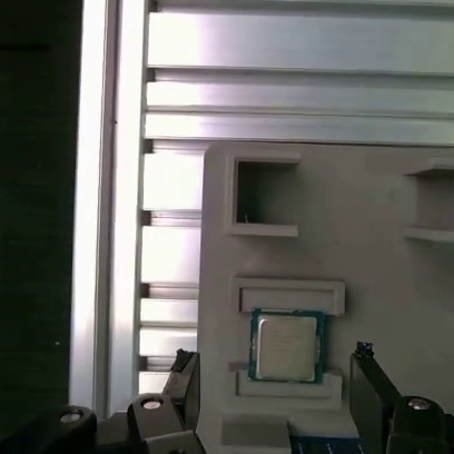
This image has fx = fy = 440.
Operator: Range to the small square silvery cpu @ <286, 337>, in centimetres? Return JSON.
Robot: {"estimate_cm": 22.1}
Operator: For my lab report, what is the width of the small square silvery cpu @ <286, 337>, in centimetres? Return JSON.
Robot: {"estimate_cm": 3.7}
